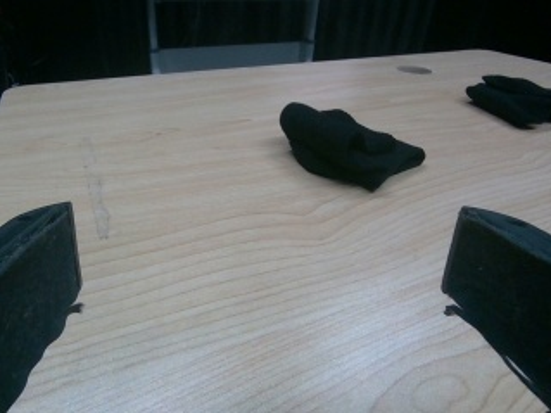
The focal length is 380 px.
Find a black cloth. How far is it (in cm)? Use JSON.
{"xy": [346, 152], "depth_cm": 25.5}
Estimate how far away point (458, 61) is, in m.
0.623
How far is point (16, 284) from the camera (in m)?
0.065
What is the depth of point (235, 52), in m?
1.202
